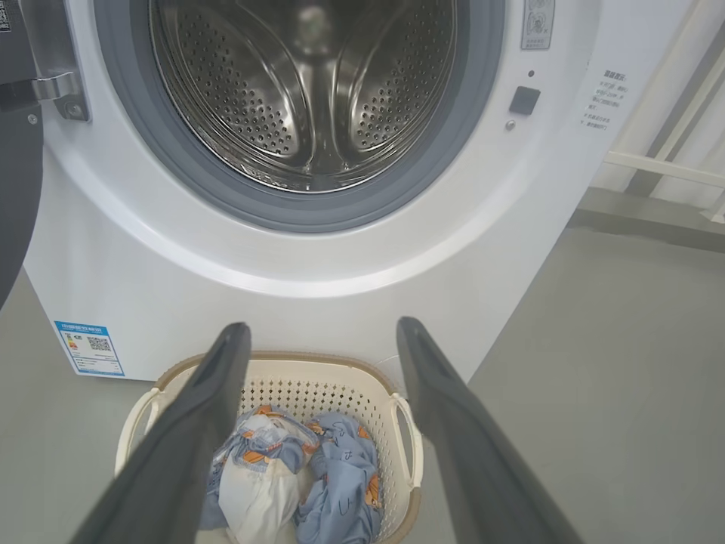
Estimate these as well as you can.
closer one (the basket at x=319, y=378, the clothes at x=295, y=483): clothes
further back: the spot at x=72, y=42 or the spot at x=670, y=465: spot at x=670, y=465
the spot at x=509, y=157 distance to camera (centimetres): 38
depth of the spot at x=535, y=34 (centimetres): 31
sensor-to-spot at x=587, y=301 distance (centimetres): 96
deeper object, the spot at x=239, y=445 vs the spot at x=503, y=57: spot at x=239, y=445
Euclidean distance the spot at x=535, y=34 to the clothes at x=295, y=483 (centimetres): 51
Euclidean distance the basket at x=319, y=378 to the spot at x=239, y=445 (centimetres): 13
